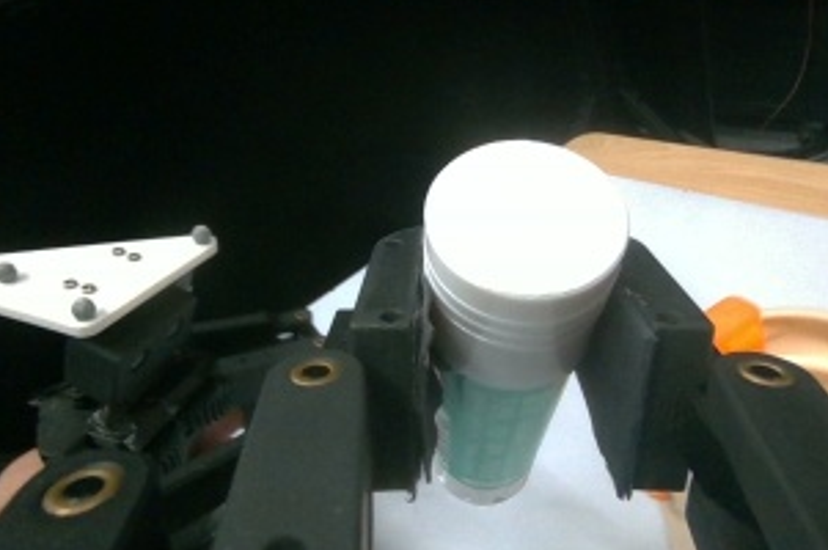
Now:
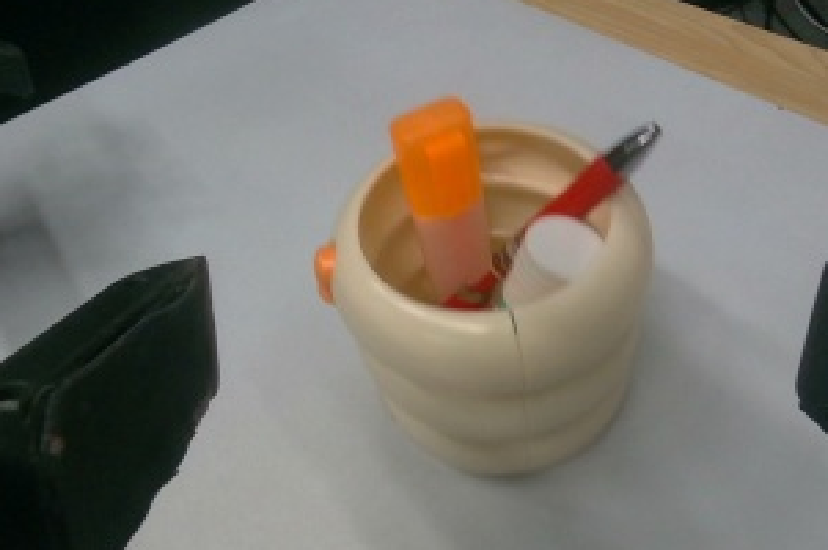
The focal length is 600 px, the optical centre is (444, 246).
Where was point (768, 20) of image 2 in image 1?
out of view
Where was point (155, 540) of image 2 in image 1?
out of view
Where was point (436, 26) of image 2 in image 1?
hidden
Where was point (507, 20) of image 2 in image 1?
[672, 207]
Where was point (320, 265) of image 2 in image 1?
hidden
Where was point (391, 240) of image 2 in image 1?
hidden
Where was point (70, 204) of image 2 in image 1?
hidden
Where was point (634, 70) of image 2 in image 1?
[819, 236]
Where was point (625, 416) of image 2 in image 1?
out of view
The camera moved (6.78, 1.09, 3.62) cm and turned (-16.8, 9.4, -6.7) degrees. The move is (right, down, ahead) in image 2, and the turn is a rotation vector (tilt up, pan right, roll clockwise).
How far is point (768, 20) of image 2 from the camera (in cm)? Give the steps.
Same point in image 1: out of view, so can't triangulate
Depth by eye ≈ 146.8 cm
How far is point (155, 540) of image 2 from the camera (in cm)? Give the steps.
Same point in image 1: out of view, so can't triangulate
Depth by eye ≈ 23.0 cm
